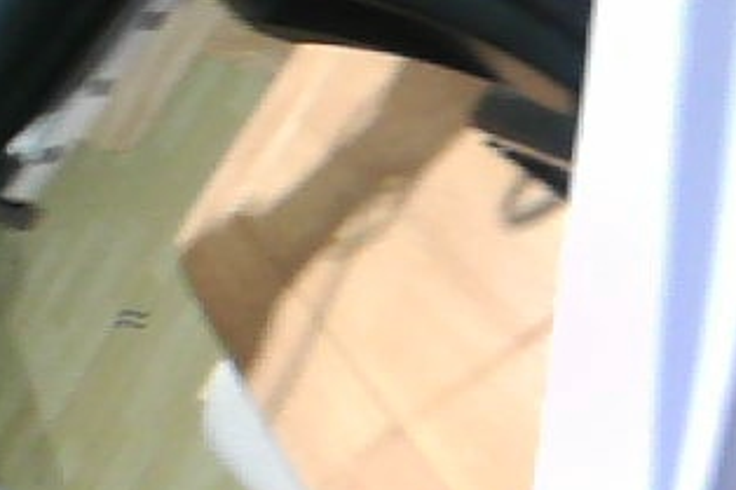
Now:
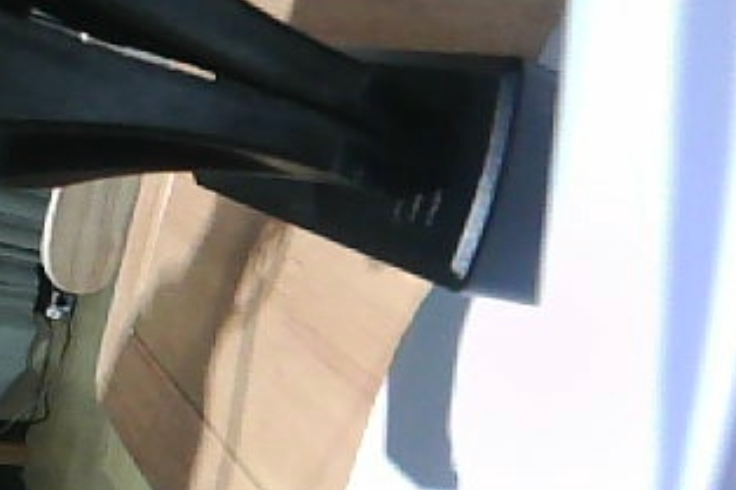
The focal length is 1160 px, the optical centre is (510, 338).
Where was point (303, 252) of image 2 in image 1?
[460, 190]
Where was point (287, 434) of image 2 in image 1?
[404, 340]
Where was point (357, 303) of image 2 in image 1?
[513, 249]
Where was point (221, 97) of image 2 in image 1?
hidden
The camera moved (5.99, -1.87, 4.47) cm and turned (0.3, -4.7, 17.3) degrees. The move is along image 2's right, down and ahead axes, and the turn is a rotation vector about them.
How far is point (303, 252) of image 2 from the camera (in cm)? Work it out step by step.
In image 1: (460, 190)
Lens distortion: small
Without the rotation = (460, 190) rotated by (-0.3, 4.7, -17.3) degrees = (513, 204)
Shift in x = 513 - 303 = 210 px
Pixels from centre = 513 - 510 = 3 px
Depth = (focal length × move right - pixels from centre × move ahead) / shift = (1160 × 5.99 - 3 × 4.47) / 210 = (6948.4 - 13.41) / 210 = 6934.99 / 210 = 33.0 cm
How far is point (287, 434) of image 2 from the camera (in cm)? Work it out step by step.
In image 1: (404, 340)
Lens distortion: small
Without the rotation = (404, 340) rotated by (-0.3, 4.7, -17.3) degrees = (504, 363)
Shift in x = 504 - 287 = 217 px
Pixels from centre = 504 - 510 = -6 px
Depth = (focal length × move right - pixels from centre × move ahead) / shift = (1160 × 5.99 - (-6) × 4.47) / 217 = (6948.4 - (-26.82)) / 217 = 6975.22 / 217 = 32.1 cm
